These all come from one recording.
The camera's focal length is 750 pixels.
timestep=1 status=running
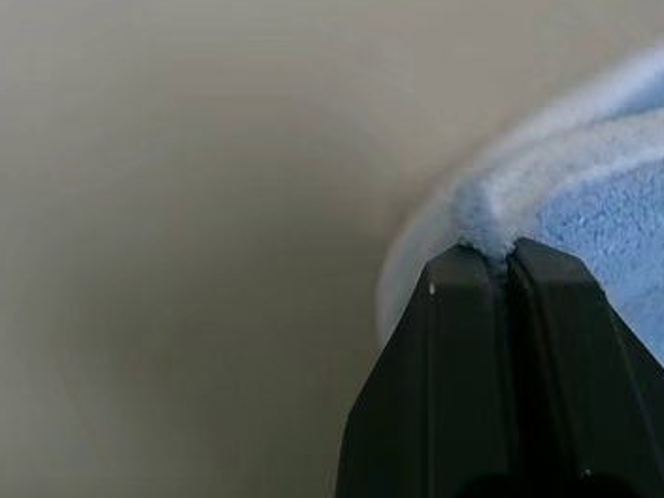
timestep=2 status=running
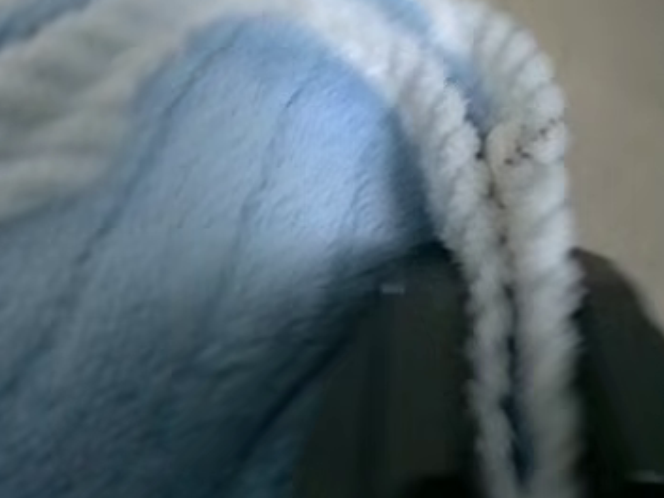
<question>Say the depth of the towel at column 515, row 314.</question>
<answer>7 centimetres</answer>
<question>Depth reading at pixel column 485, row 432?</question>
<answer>6 centimetres</answer>
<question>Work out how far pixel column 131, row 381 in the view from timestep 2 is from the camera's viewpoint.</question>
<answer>8 centimetres</answer>
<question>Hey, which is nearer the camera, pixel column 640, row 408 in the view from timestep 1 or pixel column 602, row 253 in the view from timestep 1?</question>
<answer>pixel column 640, row 408 in the view from timestep 1</answer>
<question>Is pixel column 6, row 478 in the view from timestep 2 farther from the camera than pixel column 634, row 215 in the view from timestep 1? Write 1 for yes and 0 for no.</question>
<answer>0</answer>
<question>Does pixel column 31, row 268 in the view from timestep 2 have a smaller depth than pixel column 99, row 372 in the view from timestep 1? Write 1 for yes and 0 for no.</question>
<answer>1</answer>
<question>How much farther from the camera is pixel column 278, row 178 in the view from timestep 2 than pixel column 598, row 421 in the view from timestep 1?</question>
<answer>2 centimetres</answer>
